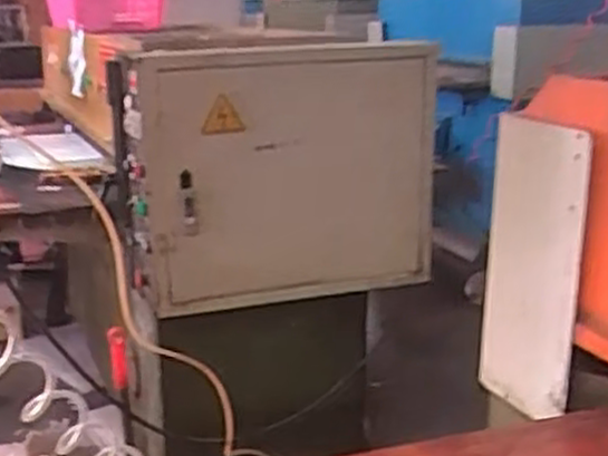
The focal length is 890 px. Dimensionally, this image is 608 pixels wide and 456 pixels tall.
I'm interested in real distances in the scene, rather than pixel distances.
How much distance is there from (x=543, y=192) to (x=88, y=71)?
1887mm

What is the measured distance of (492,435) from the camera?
0.898m

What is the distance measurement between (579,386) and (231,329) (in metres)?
0.937

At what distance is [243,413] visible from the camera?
199.9cm

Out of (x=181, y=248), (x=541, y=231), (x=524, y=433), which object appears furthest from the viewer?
(x=181, y=248)

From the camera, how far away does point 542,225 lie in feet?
3.251

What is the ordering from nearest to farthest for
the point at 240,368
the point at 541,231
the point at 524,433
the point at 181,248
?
the point at 524,433 → the point at 541,231 → the point at 181,248 → the point at 240,368

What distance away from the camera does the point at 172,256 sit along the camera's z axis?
5.658 ft

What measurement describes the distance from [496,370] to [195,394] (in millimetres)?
982

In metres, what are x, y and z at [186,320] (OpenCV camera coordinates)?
(-0.238, 0.188, 1.787)

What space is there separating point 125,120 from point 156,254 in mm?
265

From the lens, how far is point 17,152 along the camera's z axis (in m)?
2.633

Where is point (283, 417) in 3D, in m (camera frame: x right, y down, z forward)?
(-0.046, 0.435, 2.022)

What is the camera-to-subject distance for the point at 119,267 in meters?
1.880

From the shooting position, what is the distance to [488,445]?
2.873ft

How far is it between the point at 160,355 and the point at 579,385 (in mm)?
1104

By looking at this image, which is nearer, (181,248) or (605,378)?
(605,378)

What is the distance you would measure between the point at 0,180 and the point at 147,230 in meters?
0.966

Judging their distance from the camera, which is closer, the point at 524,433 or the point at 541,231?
the point at 524,433

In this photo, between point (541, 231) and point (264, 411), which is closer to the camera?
point (541, 231)

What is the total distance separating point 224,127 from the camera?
5.432 ft

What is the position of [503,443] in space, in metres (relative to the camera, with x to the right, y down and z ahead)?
(0.197, 0.213, 0.881)

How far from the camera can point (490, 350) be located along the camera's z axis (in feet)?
3.561
